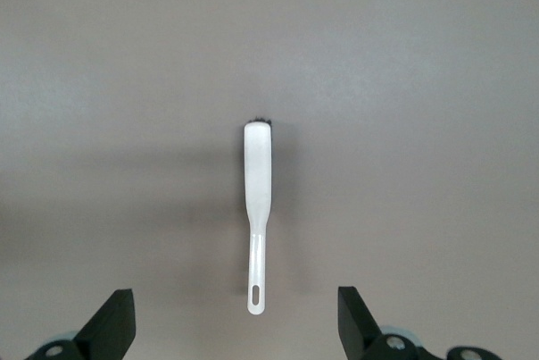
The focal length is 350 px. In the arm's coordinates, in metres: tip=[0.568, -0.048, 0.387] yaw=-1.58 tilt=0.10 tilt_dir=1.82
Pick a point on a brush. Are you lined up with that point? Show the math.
Brush: at (258, 176)
Going straight down, the gripper lands at: (274, 169)
Gap right in the image ≈ -0.023 m
Gap up in the image ≈ -0.005 m
Image right, in the arm's axes = (cos(yaw), sin(yaw)) = (cos(-1.58), sin(-1.58)) = (-0.009, -1.000)
Image up, in the arm's axes = (-sin(yaw), cos(yaw)) = (1.000, -0.009)
Move = gap right × image right + gap up × image up = -0.023 × (-0.009, -1.000) + (-0.005) × (1.000, -0.009) = (-0.005, 0.023) m
Goal = tip + move = (0.568, -0.048) + (-0.005, 0.023) = (0.563, -0.025) m
Distance to move = √((-0.005)² + 0.023²) = 0.024 m
Lined up (within 0.02 m)? 0.024 ≥ 0.02, so no
